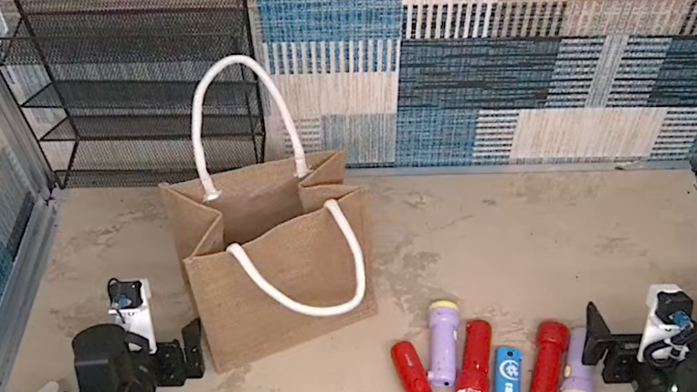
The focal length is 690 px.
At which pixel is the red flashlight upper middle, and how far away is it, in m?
(472, 387), 0.943 m
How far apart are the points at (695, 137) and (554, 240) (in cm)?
34.9
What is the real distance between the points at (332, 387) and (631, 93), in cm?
69.8
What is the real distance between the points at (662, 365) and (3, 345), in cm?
91.9
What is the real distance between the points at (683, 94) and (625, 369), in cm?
55.8
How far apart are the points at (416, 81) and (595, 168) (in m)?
0.384
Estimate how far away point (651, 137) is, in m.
1.234
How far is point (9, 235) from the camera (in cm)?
116.9
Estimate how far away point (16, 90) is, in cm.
111.8
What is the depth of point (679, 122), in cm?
121.0
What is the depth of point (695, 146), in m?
1.244
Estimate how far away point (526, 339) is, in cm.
101.3
